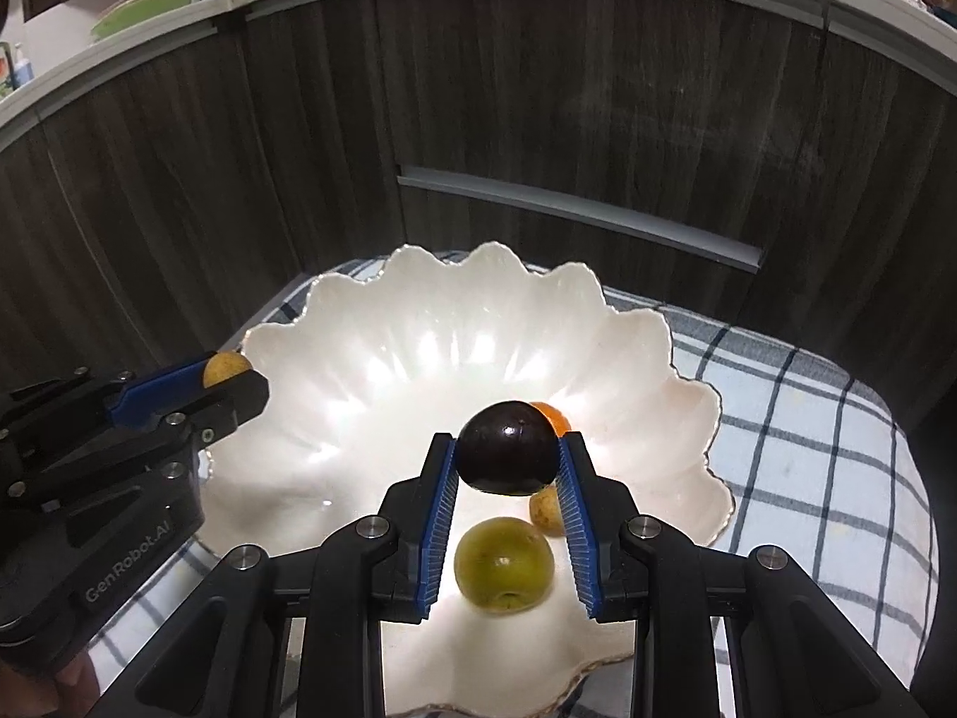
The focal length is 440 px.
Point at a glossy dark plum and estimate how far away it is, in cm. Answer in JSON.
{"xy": [508, 457], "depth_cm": 10.5}
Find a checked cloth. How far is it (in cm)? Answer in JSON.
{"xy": [819, 450], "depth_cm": 24.5}
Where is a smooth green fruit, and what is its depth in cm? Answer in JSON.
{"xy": [504, 564], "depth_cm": 17.0}
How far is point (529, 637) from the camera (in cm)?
17.0
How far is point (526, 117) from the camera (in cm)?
53.2
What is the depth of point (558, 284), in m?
0.289
